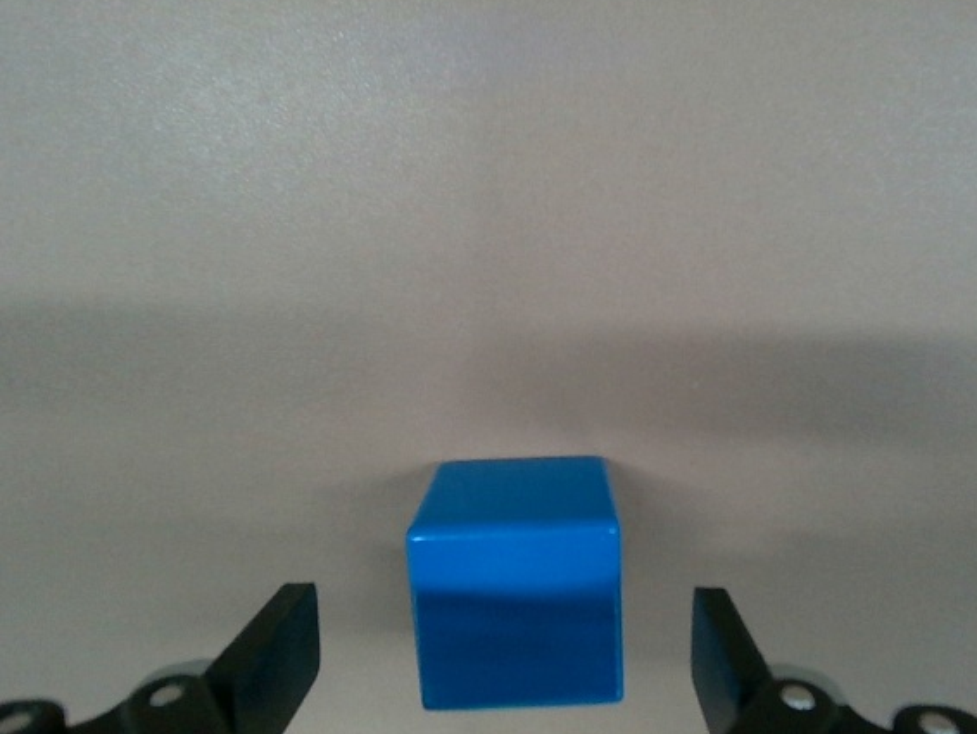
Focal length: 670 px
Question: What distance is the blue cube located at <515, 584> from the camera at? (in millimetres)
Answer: 160 millimetres

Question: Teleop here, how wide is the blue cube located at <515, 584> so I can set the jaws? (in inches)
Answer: 2.0 inches

